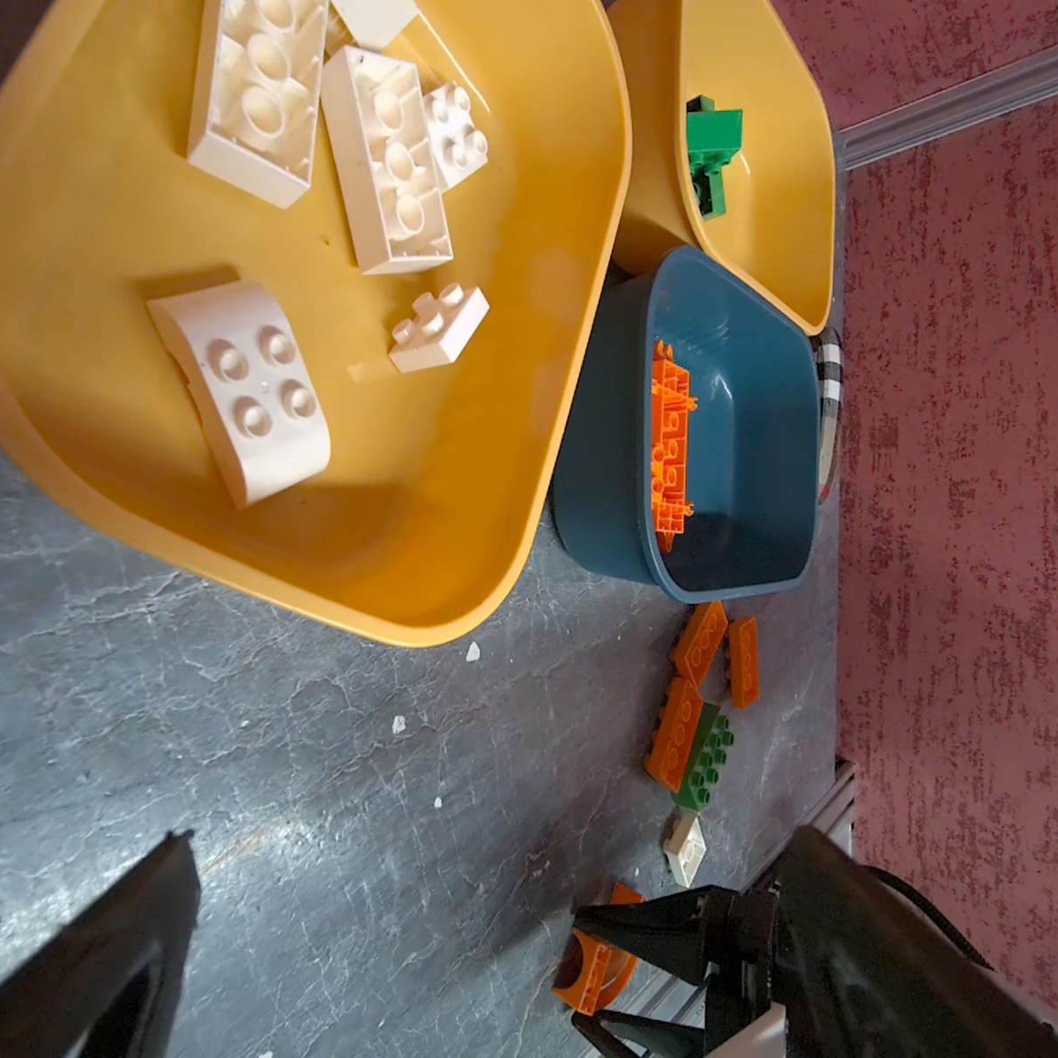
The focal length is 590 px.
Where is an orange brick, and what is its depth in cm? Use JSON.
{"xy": [741, 637], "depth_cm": 47.2}
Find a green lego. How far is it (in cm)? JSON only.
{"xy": [711, 740], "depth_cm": 42.1}
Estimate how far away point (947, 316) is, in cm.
69.1
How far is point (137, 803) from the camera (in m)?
0.18
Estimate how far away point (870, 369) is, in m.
0.75
